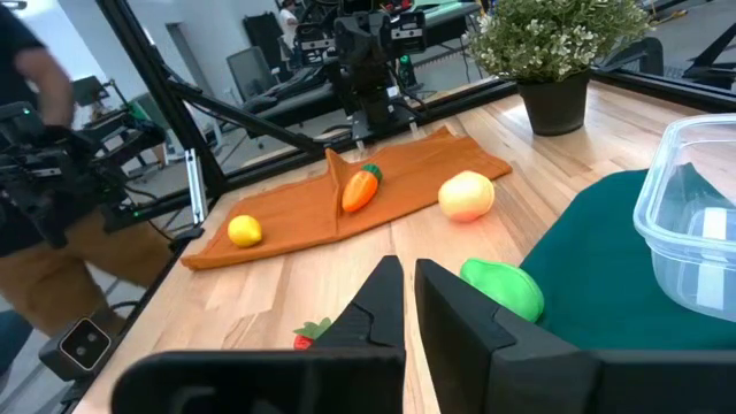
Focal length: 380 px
How far is the lemon located at column 244, row 228 laterally from where the fingertips are?
(A) left by 17.4 cm
(B) right by 17.4 cm
Answer: A
